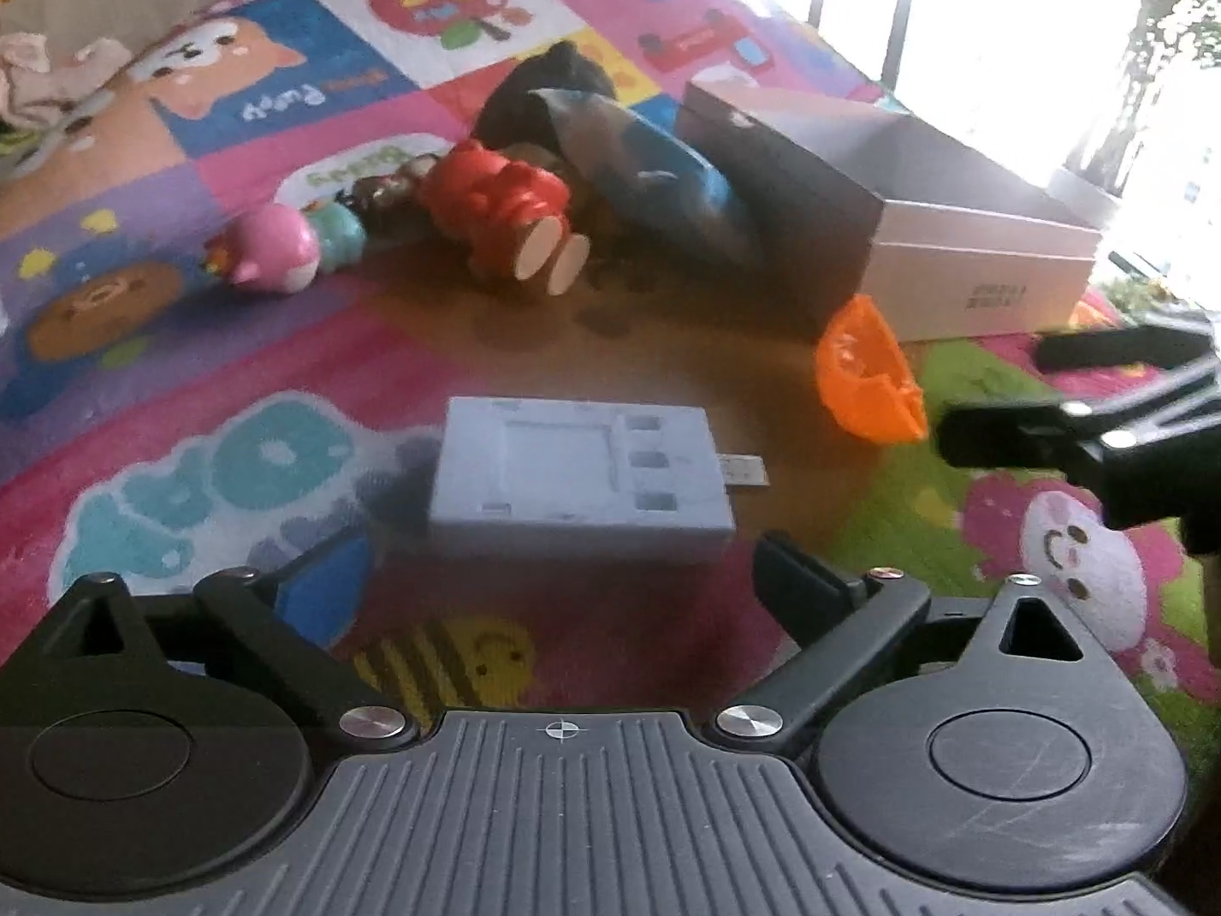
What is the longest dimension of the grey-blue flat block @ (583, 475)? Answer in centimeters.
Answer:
I'd guess 7.6 cm.
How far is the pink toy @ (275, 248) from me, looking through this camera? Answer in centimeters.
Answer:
23.7 cm, roughly.
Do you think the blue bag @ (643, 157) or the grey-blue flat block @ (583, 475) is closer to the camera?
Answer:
Looks like the grey-blue flat block.
